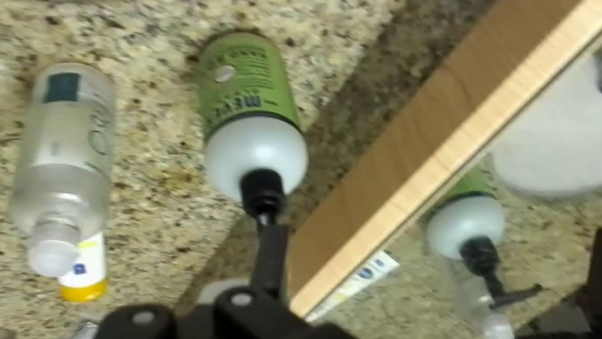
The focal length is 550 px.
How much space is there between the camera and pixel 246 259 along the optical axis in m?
0.57

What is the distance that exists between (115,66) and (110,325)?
0.36m

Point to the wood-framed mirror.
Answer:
(431, 113)

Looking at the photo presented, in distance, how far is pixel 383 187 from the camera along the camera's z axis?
387mm

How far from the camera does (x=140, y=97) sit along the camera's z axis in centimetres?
45.9

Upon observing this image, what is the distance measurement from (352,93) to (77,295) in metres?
0.36

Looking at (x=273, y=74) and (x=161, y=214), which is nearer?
(x=273, y=74)

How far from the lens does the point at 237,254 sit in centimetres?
58.9

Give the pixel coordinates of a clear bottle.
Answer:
(62, 164)

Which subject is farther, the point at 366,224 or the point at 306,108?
the point at 306,108

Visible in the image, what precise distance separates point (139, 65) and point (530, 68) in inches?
11.31

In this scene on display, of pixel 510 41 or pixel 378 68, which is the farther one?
pixel 378 68

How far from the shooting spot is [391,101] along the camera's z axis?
1.347ft

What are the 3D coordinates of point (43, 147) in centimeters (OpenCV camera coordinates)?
(-15.9, -1.3, 35.7)

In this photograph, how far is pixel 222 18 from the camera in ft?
1.37

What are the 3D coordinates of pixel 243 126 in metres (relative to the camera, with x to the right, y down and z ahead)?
(-0.035, -0.027, 0.348)

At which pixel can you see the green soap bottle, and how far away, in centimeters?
(249,113), 35.4 centimeters

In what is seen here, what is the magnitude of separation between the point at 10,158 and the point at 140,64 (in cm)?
15.0

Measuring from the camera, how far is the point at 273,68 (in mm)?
400

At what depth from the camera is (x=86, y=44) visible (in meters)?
0.42
